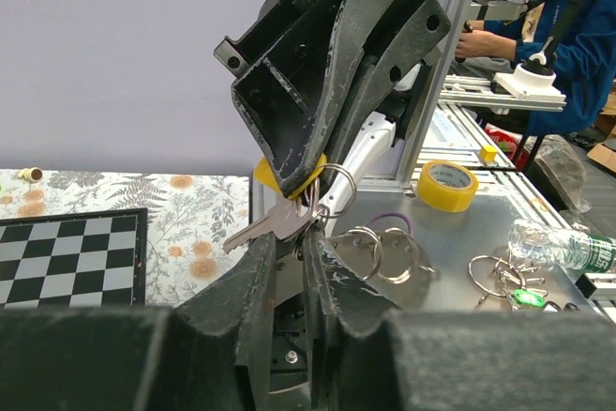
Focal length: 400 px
Q1. Need the closer of the tape roll at 447,186 and the bottle at 575,252 to the camera. Answer in a sentence.
A1. Of the tape roll at 447,186 and the bottle at 575,252, the lower depth value goes to the bottle.

Q2. How far are the tape roll at 447,186 and the bottle at 575,252 from each other? (Unit: inches) Answer in a sentence.
A2. The actual distance between the tape roll at 447,186 and the bottle at 575,252 is close to 8.8 inches.

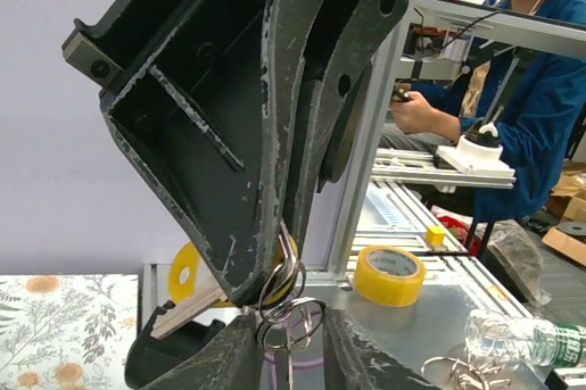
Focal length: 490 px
Q3. Need the closer of the tape roll at 390,273 and the bottle at 541,342 to the camera. Answer in a sentence.
A3. Of the tape roll at 390,273 and the bottle at 541,342, the lower depth value goes to the bottle.

Q4. How far are the bottle at 541,342 and the tape roll at 390,273 from each other? (Unit: inches) Answer in a sentence.
A4. The actual distance between the bottle at 541,342 and the tape roll at 390,273 is close to 9.0 inches.

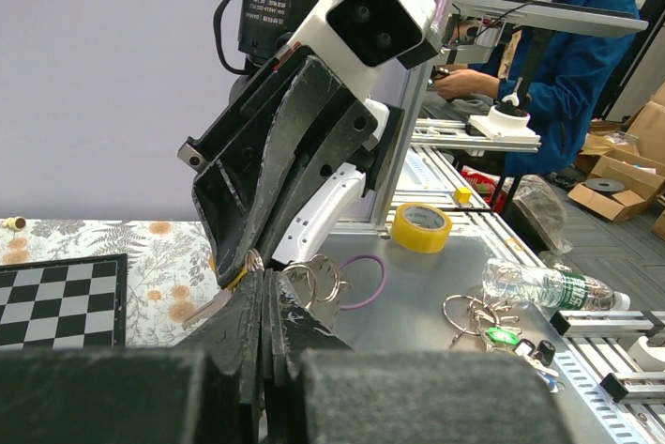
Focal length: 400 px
Q5. Need the closer of the bottle at 550,286 and the tape roll at 421,225 to the camera. Answer in a sentence.
A5. Of the bottle at 550,286 and the tape roll at 421,225, the lower depth value goes to the bottle.

Q6. How far are the bottle at 550,286 and the tape roll at 421,225 from each other? (Unit: inches) Answer in a sentence.
A6. The actual distance between the bottle at 550,286 and the tape roll at 421,225 is close to 9.3 inches.

